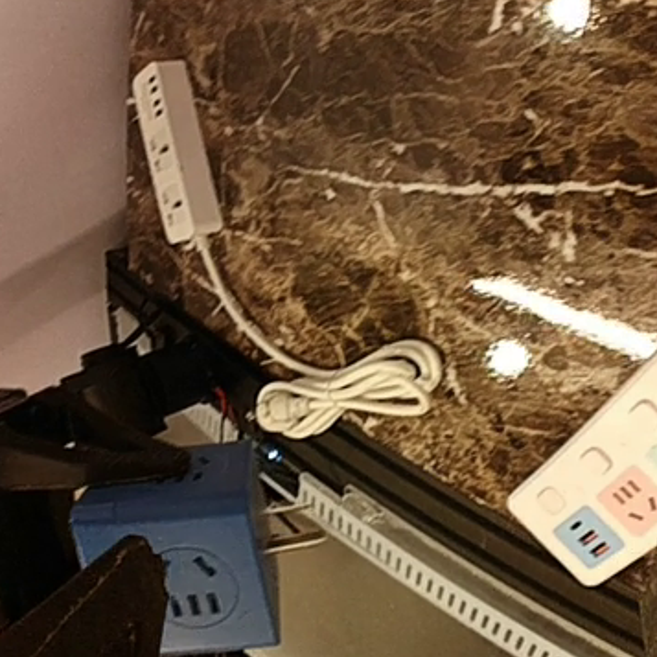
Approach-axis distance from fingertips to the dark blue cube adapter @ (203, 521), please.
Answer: It's 59 mm.
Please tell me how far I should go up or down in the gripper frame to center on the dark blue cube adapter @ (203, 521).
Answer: You'd move 57 mm down.
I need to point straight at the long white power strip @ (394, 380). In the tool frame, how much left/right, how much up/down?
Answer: Move the gripper 7 mm left and 154 mm down.
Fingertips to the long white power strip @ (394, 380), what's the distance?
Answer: Close to 307 mm.
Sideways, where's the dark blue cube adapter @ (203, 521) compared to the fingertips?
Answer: Maybe 61 mm left.
